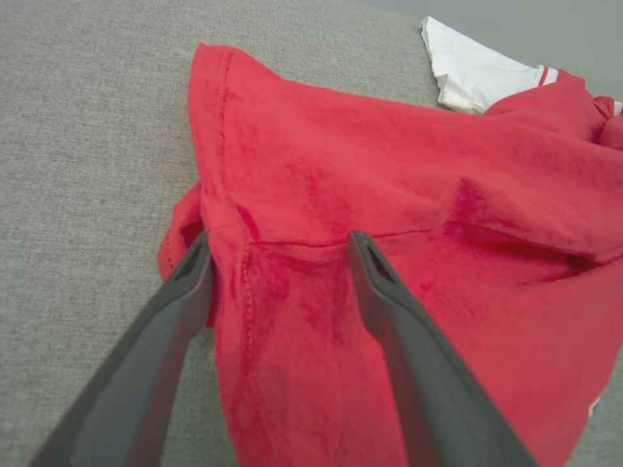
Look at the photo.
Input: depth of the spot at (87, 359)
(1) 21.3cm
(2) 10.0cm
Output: (2)
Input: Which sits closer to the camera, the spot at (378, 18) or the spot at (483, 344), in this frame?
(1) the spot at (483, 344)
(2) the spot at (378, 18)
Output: (1)
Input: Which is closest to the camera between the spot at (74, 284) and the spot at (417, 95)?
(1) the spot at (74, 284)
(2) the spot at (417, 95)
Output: (1)
